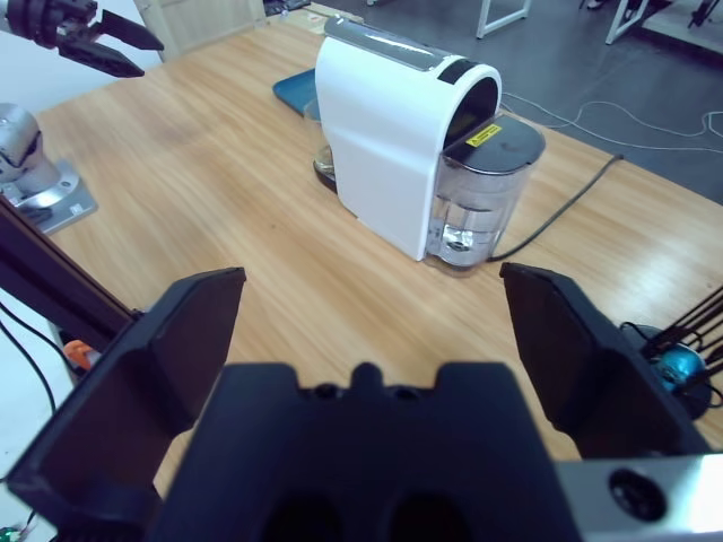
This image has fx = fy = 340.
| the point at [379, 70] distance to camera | 337 mm |
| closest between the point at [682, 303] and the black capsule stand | the black capsule stand |
